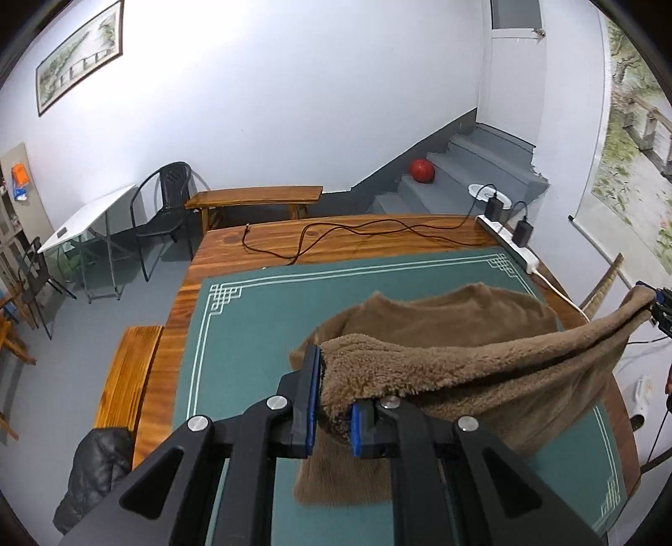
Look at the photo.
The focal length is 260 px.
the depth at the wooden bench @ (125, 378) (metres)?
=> Roughly 0.646 m
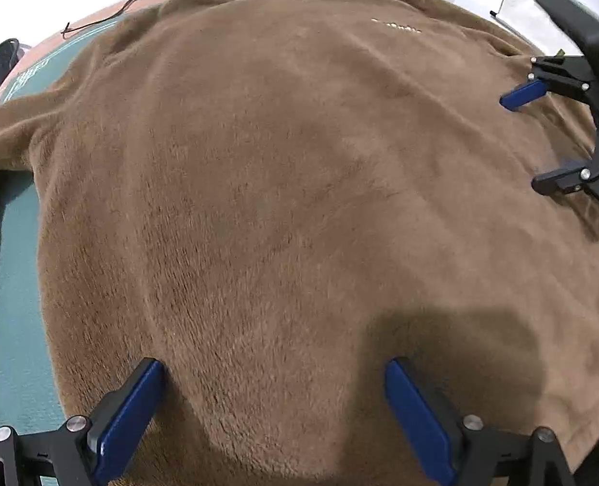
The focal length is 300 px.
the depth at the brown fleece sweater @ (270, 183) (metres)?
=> Roughly 0.129 m
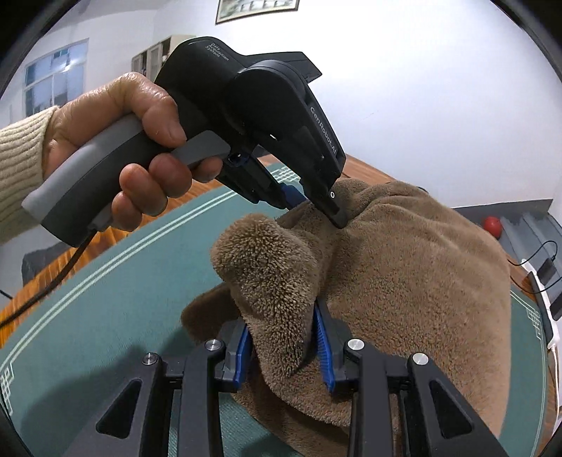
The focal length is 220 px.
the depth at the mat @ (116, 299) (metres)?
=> Roughly 0.169 m
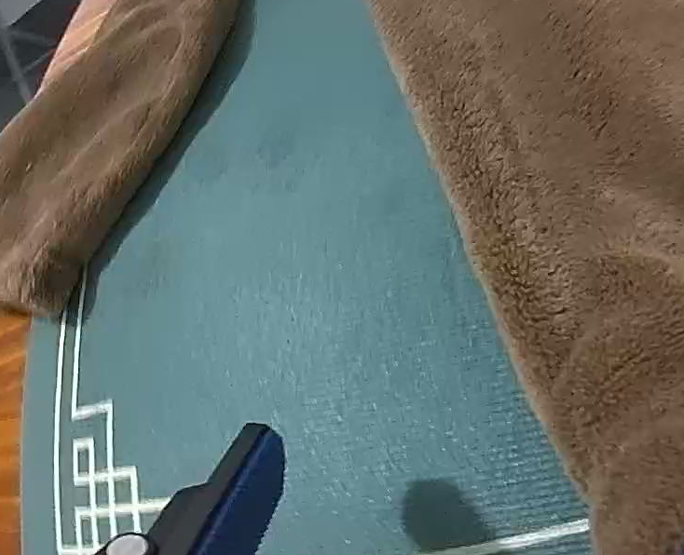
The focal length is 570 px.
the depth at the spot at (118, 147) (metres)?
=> Roughly 0.250 m
